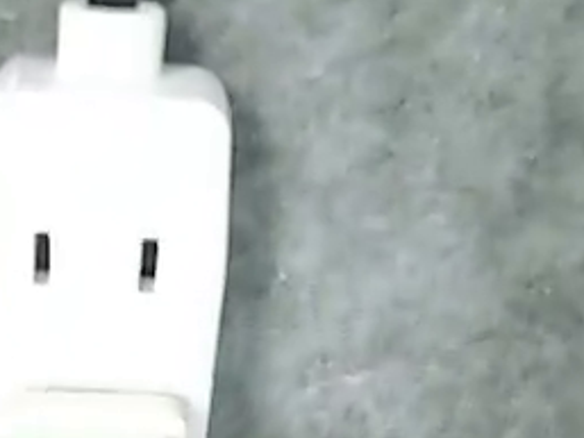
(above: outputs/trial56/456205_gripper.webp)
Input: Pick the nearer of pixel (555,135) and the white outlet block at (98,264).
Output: white outlet block at (98,264)
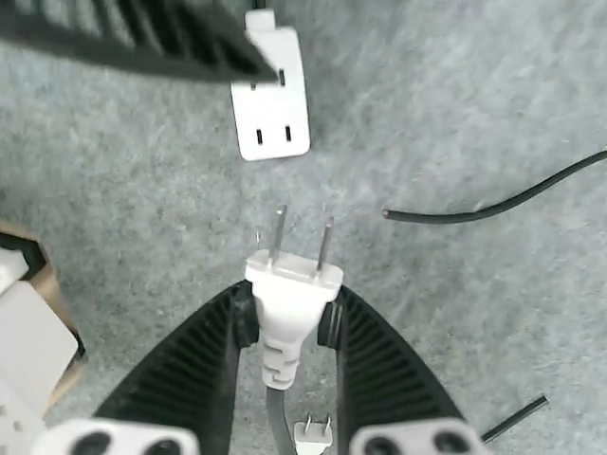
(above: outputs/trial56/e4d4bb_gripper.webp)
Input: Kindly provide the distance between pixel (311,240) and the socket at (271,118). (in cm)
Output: 7.1
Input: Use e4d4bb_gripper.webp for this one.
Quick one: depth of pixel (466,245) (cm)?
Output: 24.9
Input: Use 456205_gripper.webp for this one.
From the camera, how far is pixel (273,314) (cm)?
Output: 14.4
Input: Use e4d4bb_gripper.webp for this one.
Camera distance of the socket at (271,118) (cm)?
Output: 19.4
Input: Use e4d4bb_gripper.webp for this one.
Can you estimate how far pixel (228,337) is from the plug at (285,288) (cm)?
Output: 2.1
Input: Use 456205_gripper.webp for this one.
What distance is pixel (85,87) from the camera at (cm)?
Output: 11.3
